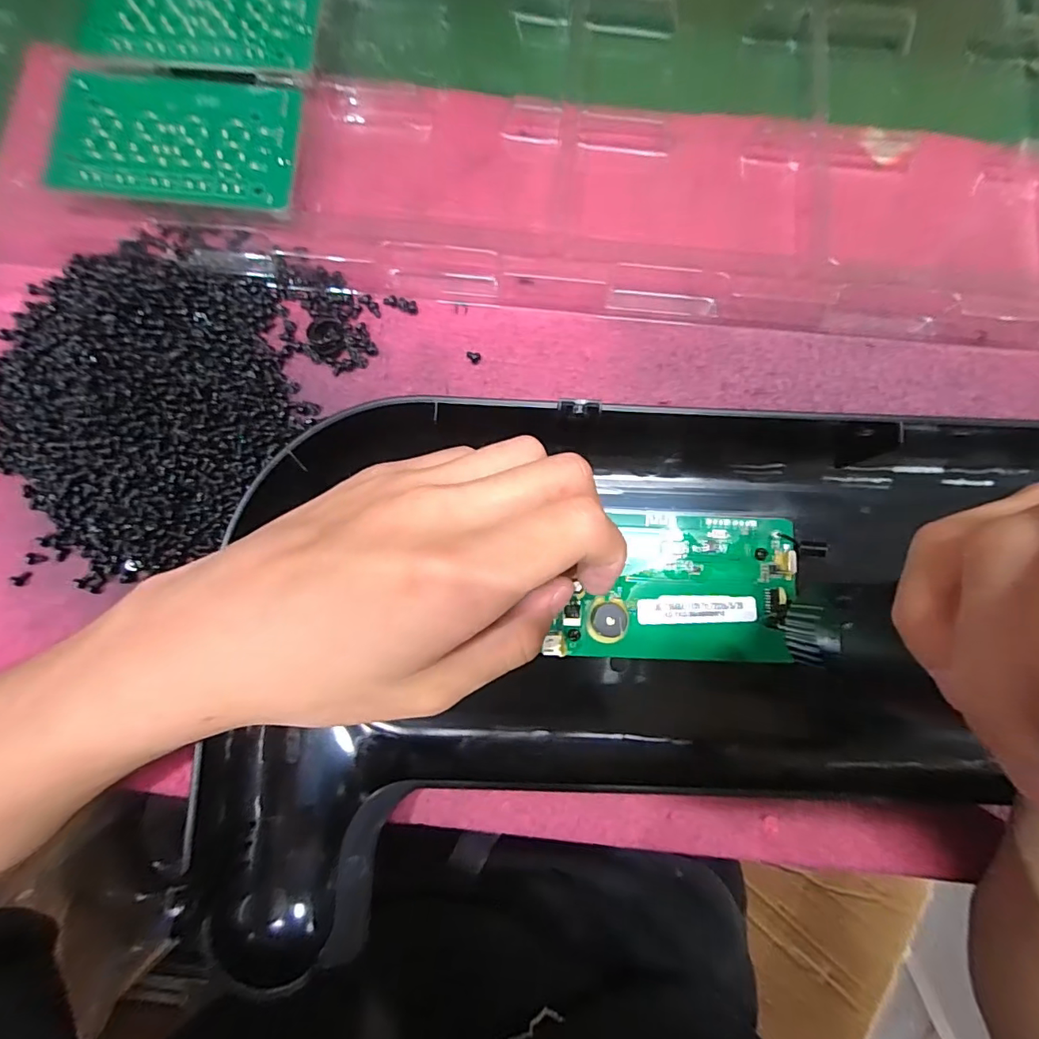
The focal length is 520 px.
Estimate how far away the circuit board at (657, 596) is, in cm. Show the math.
Endpoints: (542, 650), (792, 657)
True size ≈ 10.4 cm
Size in pixels = √((792 - 542)² + (657 - 650)²) = 250 px
Depth = focal length · true size / size in pixels = 520 · 10.4 / 250 = 21.6 cm
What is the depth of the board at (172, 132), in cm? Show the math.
Endpoints: (54, 129), (296, 151)
True size ≈ 10.8 cm
Size in pixels = √((296 - 54)² + (151 - 129)²) = 243 px
Depth = focal length · true size / size in pixels = 520 · 10.8 / 243 = 23.1 cm
